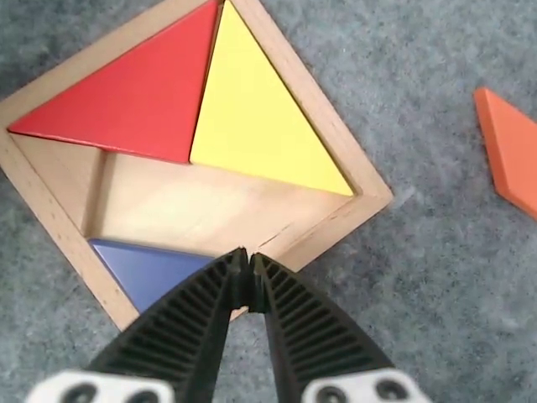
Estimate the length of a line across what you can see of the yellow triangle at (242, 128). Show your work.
Physical size ≈ 5.2 cm
Opposite edges: (191, 162), (291, 97)
Apparent size = √((291 − 191)² + (162 − 97)²) = 119 px
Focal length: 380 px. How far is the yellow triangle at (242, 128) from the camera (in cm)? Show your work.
Distance = focal length × physical size ÷ apparent size = 380 × 5.2 ÷ 119 = 16.6 cm
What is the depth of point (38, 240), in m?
0.158
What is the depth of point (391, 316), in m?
0.171
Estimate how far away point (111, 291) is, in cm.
15.4
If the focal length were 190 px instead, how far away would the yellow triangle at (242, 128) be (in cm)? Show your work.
Distance = focal length × physical size ÷ apparent size = 190 × 5.2 ÷ 119 = 8.3 cm
